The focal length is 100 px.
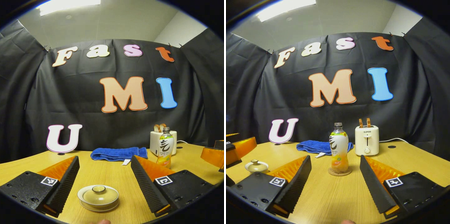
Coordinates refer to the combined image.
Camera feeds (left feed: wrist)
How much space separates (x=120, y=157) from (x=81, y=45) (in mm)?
1287

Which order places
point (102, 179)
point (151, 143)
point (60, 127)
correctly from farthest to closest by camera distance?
point (60, 127) → point (151, 143) → point (102, 179)

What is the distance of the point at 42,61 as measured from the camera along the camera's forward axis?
32.31 inches

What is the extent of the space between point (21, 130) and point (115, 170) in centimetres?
76.6

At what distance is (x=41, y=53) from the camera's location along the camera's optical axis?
791 millimetres

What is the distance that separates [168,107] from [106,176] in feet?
2.27

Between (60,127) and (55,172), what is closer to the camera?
(55,172)

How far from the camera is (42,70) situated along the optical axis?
79.8 centimetres

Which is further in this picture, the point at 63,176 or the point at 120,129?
the point at 120,129

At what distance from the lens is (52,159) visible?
43.3 cm

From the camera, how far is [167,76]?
734 mm

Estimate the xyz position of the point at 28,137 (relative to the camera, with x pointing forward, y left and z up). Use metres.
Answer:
(0.604, 0.717, -0.252)

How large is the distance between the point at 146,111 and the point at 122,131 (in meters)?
0.25

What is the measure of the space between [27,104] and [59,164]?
34.53 inches

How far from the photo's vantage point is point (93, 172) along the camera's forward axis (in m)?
0.35

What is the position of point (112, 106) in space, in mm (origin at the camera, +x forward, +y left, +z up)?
(734, -6, 48)

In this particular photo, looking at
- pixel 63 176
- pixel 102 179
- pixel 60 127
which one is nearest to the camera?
pixel 63 176

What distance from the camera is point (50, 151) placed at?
1.976 feet

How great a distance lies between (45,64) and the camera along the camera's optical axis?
823mm

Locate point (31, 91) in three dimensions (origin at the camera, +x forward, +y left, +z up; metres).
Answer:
(0.697, 0.757, 0.233)

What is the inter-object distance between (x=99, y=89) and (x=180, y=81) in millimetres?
735

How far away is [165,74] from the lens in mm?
738
